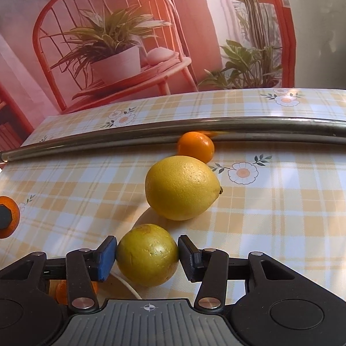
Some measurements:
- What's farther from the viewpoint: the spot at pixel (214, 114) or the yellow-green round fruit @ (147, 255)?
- Probably the spot at pixel (214, 114).
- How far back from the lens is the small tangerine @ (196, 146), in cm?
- It's roughly 21.8 centimetres from the lens.
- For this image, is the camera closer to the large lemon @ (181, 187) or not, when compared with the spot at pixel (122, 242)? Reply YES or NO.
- NO
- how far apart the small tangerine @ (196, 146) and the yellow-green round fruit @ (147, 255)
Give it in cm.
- About 13.2 centimetres, straight-line.
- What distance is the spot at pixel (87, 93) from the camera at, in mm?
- I'd say 568 millimetres.
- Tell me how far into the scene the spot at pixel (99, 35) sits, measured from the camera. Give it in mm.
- It's 468 millimetres away.
